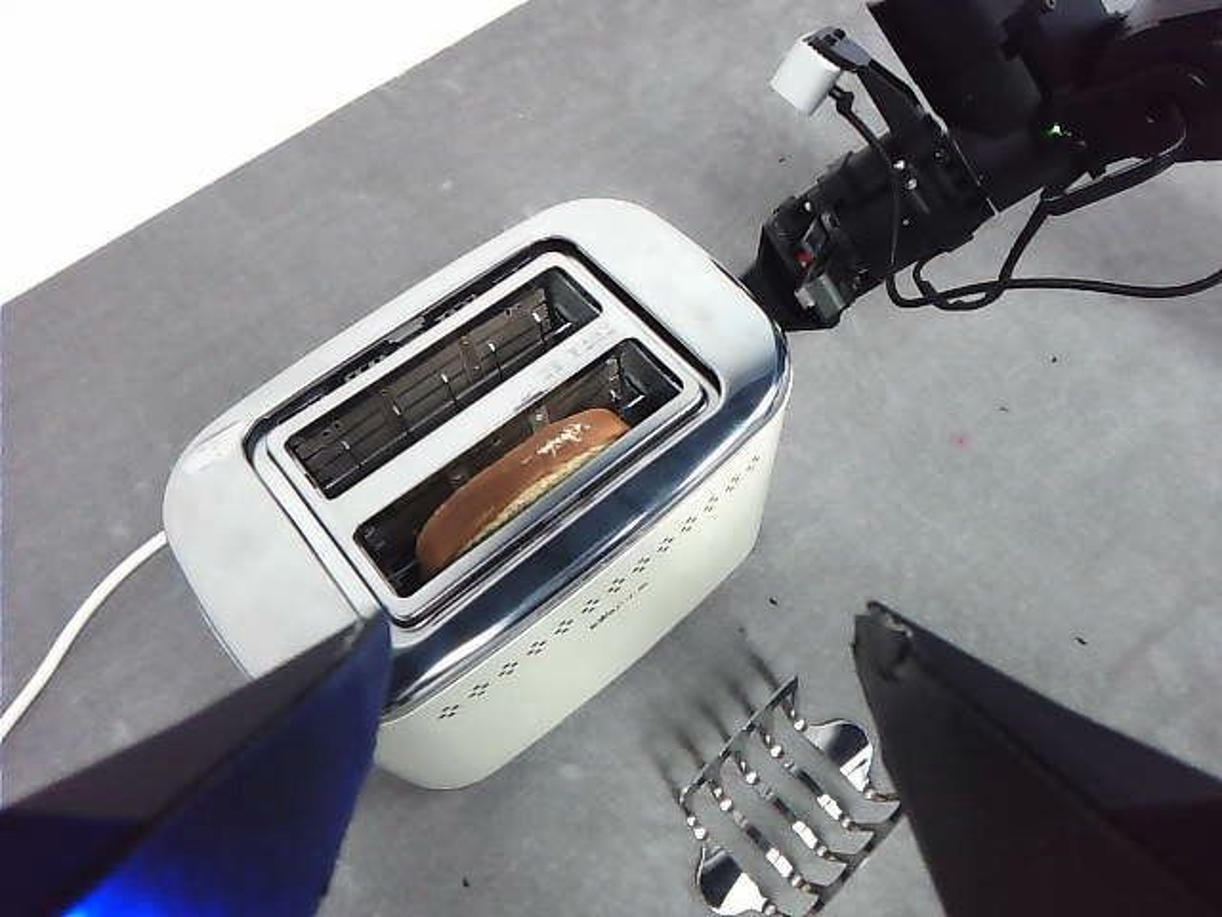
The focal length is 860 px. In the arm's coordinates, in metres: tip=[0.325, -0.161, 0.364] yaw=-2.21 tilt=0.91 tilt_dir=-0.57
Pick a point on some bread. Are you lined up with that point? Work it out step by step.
Bread: at (566, 444)
Going straight down, the gripper lands at: (688, 886)
Offset right in the image ≈ -0.037 m
Offset up in the image ≈ 0.139 m
Image right, in the arm's axes = (cos(yaw), sin(yaw)) = (cos(-2.21), sin(-2.21)) = (-0.597, -0.803)
Image up, in the arm's axes = (-sin(yaw), cos(yaw)) = (0.803, -0.597)
Move = offset right × image right + offset up × image up = -0.037 × (-0.597, -0.803) + 0.139 × (0.803, -0.597) = (0.134, -0.053) m
New position = tip + move = (0.325, -0.161) + (0.134, -0.053) = (0.459, -0.214) m
Distance to move = √(0.134² + (-0.053)²) = 0.144 m
Lined up (within 0.02 m)? 0.144 ≥ 0.02, so no
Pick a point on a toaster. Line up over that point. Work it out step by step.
Toaster: at (302, 495)
Going straight down, the gripper lands at: (688, 886)
Offset right in the image ≈ -0.141 m
Offset up in the image ≈ 0.121 m
Image right, in the arm's axes = (cos(yaw), sin(yaw)) = (cos(-2.21), sin(-2.21)) = (-0.597, -0.803)
Image up, in the arm's axes = (-sin(yaw), cos(yaw)) = (0.803, -0.597)
Move = offset right × image right + offset up × image up = -0.141 × (-0.597, -0.803) + 0.121 × (0.803, -0.597) = (0.181, 0.041) m
New position = tip + move = (0.325, -0.161) + (0.181, 0.041) = (0.506, -0.120) m
Distance to move = √(0.181² + 0.041²) = 0.186 m
Already lined up (within 0.02 m)? 0.186 ≥ 0.02, so no
